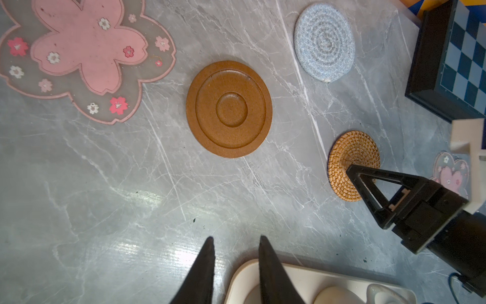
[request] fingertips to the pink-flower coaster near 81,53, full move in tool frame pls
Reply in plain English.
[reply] The hand-frame displacement from the fingertips to the pink-flower coaster near 81,53 is 15.4 cm left, 9.1 cm up and 13.4 cm forward.
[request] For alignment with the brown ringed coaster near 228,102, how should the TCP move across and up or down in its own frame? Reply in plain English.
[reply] In the plane at right angles to the fingers, the tool must move to align with the brown ringed coaster near 228,102 by 0.8 cm left and 4.1 cm up.
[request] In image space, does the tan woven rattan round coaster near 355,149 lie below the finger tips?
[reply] No.
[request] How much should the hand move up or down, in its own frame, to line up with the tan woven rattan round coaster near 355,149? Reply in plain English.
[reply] The gripper's vertical error to the tan woven rattan round coaster near 355,149, expressed in its own frame, is 3.5 cm down.
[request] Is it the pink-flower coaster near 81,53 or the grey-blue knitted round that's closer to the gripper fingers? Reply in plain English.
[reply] Of the pink-flower coaster near 81,53 and the grey-blue knitted round, the fingers are closer to the pink-flower coaster.
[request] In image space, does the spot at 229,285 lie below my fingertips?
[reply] Yes.
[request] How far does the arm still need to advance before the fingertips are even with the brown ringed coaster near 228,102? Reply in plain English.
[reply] The forward distance from the fingertips along the gripper's pointing direction to the brown ringed coaster near 228,102 is 15.1 cm.
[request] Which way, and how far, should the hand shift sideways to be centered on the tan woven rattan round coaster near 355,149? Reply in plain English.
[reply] The TCP must translate sideways to align with the tan woven rattan round coaster near 355,149, by 19.3 cm right.
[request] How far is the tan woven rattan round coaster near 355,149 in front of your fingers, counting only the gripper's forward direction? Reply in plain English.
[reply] The remaining forward travel before the fingers are even with the tan woven rattan round coaster near 355,149 is 18.0 cm.
